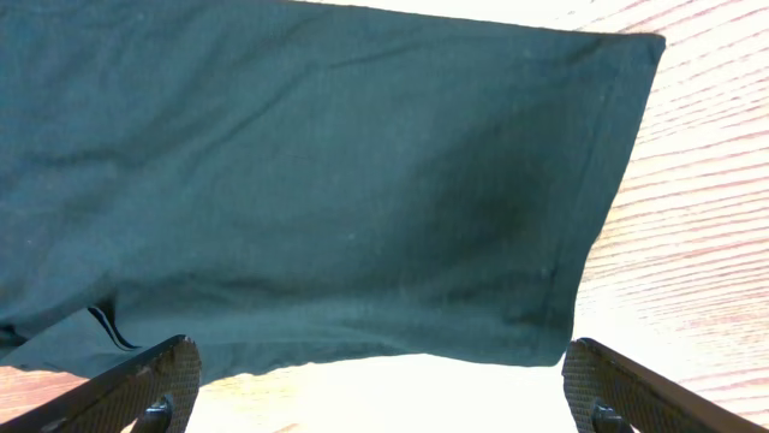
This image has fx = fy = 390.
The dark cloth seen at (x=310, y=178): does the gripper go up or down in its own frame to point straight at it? down
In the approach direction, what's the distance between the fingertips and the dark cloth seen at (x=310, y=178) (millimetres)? 213 millimetres
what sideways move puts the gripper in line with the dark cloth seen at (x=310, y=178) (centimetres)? 5.6 centimetres left
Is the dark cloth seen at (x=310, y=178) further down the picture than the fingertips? no
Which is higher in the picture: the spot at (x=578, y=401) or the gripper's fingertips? the gripper's fingertips
